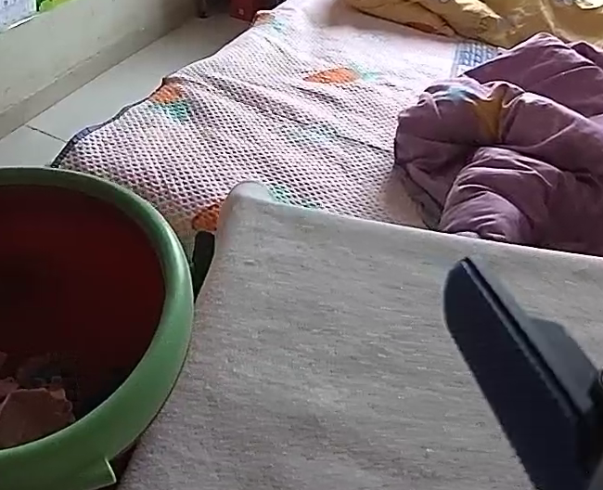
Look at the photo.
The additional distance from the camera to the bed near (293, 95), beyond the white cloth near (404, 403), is 927 mm.
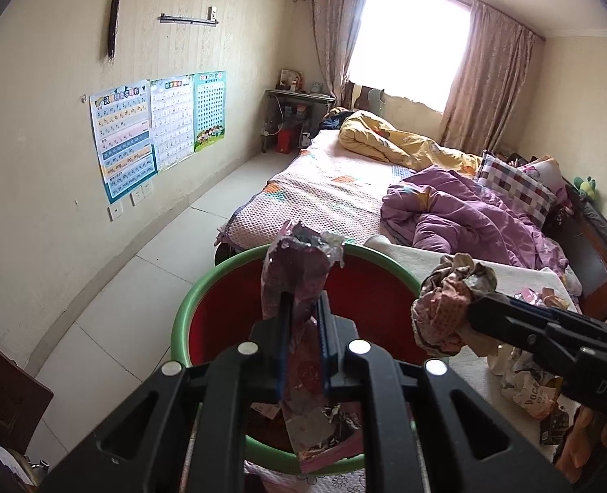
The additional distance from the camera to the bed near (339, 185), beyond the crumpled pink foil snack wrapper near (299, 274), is 1152 mm.
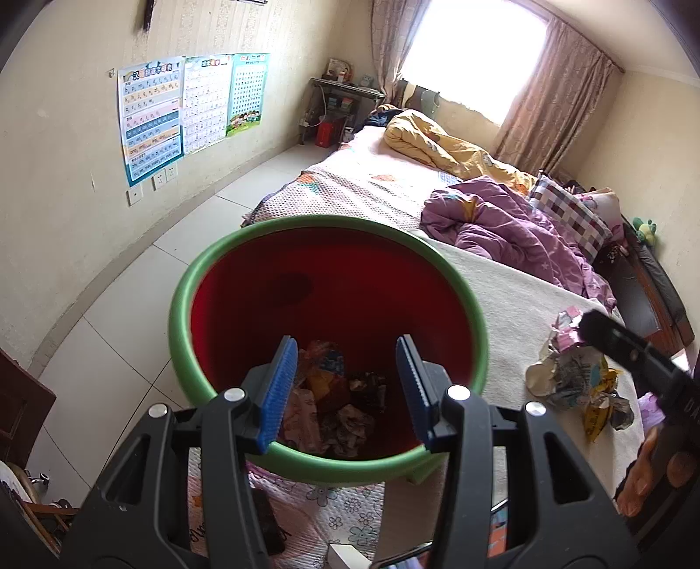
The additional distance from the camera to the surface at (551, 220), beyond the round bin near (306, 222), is 1058 mm.
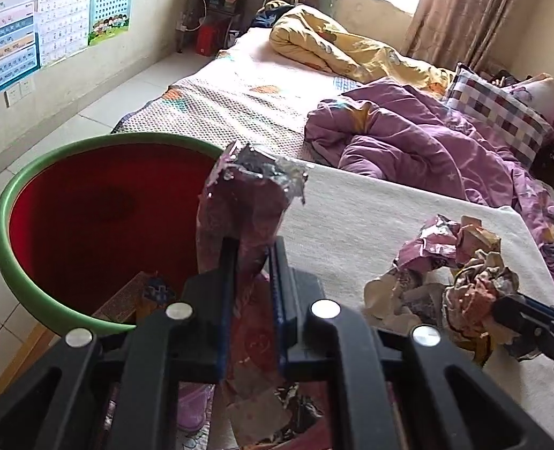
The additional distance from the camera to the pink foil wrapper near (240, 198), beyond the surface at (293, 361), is 28 mm.
